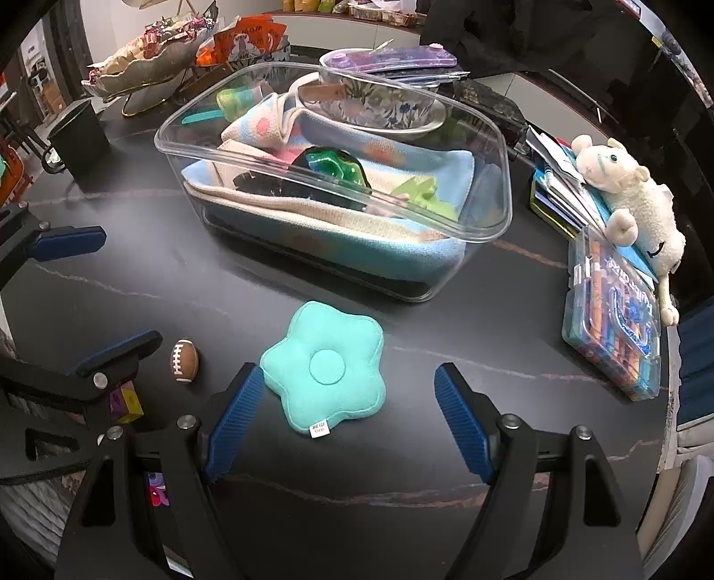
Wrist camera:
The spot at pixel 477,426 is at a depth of 0.07 m.
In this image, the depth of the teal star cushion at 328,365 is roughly 0.15 m.
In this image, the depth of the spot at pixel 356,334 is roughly 0.16 m.
